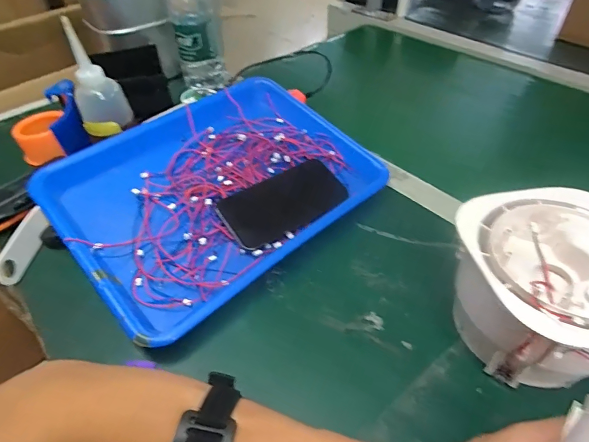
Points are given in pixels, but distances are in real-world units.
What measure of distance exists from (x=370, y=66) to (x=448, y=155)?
1.257 ft

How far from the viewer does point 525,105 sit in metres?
1.021

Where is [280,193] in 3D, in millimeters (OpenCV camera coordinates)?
(-16, -32, 459)

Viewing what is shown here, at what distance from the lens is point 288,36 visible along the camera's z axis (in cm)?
152.2

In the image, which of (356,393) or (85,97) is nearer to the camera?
(356,393)

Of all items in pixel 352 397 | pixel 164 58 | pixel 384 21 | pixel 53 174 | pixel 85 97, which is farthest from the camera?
pixel 384 21

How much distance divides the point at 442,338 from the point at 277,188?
0.235 meters

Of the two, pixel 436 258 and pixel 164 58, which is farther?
pixel 164 58

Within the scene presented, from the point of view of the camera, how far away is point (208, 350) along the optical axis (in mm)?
346

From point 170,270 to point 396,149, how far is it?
3.499 ft

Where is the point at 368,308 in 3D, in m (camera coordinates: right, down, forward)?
(0.069, 0.082, 0.368)

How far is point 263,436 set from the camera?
0.246 metres

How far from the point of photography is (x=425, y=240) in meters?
0.429

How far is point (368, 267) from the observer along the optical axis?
1.311 ft

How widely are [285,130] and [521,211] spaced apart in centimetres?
30.0

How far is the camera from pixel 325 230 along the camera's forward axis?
1.411 feet

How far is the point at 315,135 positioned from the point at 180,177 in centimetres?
18.0

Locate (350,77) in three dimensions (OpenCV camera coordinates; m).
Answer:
(0.147, -0.381, 1.055)

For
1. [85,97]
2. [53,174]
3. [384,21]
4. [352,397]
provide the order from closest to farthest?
[352,397] < [53,174] < [85,97] < [384,21]

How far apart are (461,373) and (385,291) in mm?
94

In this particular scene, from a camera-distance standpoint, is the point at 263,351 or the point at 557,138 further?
the point at 557,138

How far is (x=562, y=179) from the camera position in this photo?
1.016 meters

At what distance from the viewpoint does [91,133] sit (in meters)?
0.504
